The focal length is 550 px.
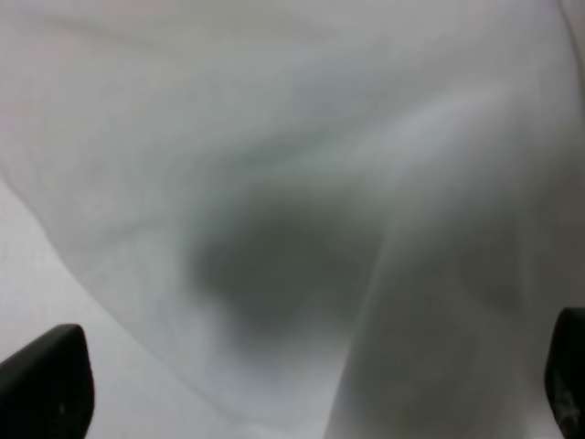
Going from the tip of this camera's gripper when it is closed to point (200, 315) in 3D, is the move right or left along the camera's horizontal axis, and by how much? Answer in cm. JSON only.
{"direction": "left", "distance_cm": 3.9}

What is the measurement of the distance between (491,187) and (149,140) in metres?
0.121

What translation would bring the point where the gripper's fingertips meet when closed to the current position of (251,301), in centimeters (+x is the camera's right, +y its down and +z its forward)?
(-2.0, -0.2, 7.9)

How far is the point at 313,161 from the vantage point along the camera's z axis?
194 mm

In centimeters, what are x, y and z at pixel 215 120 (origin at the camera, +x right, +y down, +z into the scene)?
(-2.9, -3.6, 19.1)

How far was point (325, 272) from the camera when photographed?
20.1cm

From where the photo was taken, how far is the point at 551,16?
189 millimetres

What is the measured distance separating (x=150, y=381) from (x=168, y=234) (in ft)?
0.190

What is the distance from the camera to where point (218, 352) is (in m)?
0.207

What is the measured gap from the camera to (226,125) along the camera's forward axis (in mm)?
192

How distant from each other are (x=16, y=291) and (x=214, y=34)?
11.6 cm

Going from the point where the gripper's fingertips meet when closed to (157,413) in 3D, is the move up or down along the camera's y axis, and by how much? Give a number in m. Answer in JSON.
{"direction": "down", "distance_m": 0.043}

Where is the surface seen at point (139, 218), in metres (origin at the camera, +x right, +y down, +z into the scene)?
(-0.057, -0.002, 0.198)

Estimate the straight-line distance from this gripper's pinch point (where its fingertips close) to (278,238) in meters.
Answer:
0.080

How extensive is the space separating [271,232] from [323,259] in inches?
0.82

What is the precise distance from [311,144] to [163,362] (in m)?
0.098

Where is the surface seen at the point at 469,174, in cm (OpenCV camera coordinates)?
(6.0, -1.7, 19.5)

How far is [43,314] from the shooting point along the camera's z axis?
0.206 metres

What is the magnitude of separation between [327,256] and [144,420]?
9.5cm

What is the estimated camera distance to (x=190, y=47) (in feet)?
0.612

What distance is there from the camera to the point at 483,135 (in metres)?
0.194

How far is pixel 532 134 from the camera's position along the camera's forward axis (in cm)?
19.4
